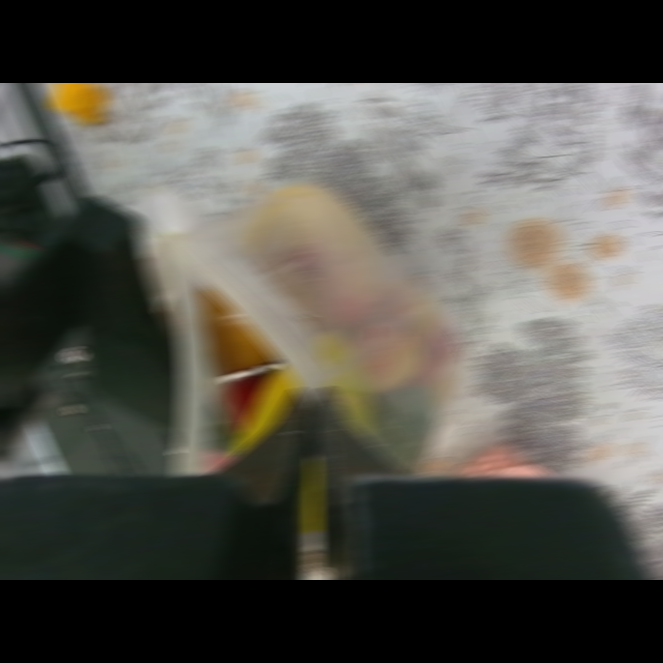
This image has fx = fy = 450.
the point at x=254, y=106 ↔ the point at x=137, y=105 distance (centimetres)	10.5
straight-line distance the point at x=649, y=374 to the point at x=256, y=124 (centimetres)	37.9
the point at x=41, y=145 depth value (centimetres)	39.1
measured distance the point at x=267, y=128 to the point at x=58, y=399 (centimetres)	31.3
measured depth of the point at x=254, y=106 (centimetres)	37.4
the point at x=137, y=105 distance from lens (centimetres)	38.4
